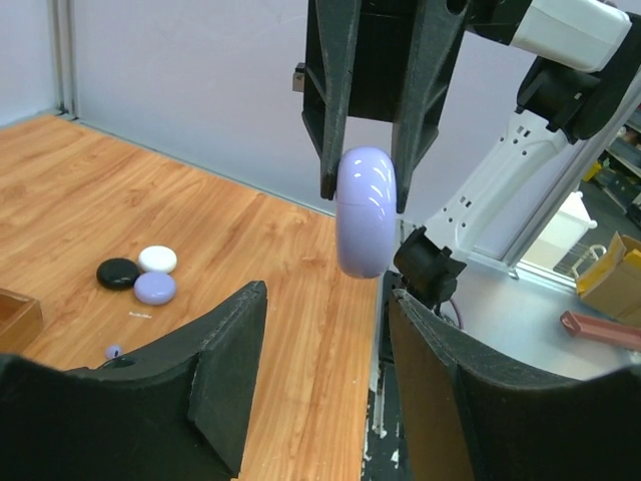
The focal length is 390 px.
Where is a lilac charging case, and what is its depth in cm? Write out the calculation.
Position in the image: (366, 189)
Endpoints: (366, 147), (366, 278)
Size in the image = 278 − 147 = 131 px
Real size ≈ 4.5 cm
Distance = focal length × real size / size in the image = 390 × 4.5 / 131 = 13.4 cm
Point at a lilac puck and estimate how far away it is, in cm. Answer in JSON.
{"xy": [154, 288], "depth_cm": 48.2}
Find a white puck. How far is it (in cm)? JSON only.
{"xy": [156, 258], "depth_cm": 52.2}
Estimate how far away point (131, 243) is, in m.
0.558
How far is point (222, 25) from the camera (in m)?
0.720
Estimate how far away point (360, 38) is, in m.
0.183
